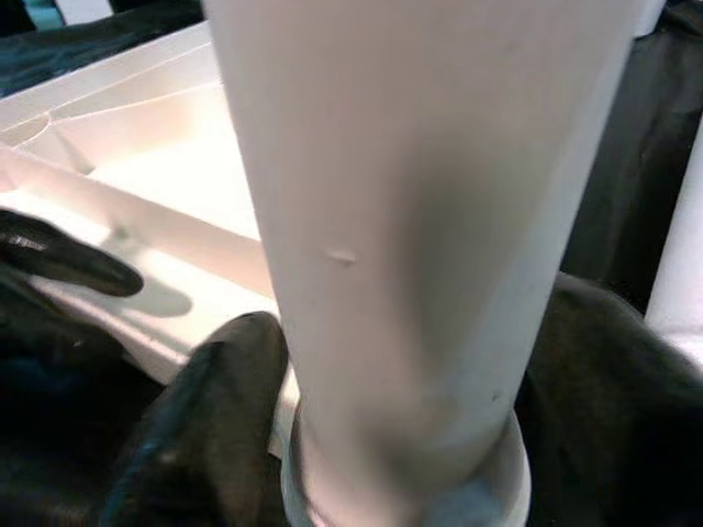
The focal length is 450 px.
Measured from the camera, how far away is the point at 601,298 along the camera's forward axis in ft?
0.224

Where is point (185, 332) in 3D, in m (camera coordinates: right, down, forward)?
(-0.064, 0.028, 0.170)

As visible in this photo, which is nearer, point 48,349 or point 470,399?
point 470,399

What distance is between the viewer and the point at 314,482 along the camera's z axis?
0.248 feet

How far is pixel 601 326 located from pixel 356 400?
0.120ft

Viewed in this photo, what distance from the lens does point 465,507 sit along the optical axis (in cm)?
7.2

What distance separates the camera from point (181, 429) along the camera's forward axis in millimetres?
59

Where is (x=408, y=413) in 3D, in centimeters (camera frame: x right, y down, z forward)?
(0.8, 2.1, 6.0)

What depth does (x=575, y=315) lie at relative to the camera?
0.066 meters

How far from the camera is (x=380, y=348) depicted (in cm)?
5.6

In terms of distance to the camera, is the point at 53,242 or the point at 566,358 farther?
the point at 53,242

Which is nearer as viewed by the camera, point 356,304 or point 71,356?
point 356,304

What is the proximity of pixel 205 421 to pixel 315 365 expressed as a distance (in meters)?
0.017

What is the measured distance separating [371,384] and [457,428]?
0.58 inches

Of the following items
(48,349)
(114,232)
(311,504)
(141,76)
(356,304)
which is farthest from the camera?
(141,76)

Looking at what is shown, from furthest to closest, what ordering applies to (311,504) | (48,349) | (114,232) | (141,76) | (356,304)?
(141,76)
(114,232)
(48,349)
(311,504)
(356,304)

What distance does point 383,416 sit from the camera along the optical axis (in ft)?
0.201

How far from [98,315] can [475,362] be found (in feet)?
0.462

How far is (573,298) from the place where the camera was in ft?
0.227

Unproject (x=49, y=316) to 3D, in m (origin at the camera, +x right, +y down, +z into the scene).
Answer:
(-0.100, 0.019, 0.146)

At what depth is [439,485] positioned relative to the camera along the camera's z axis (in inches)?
2.74

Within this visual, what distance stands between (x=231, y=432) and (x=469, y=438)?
3.4 centimetres

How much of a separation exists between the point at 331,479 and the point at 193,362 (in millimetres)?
29
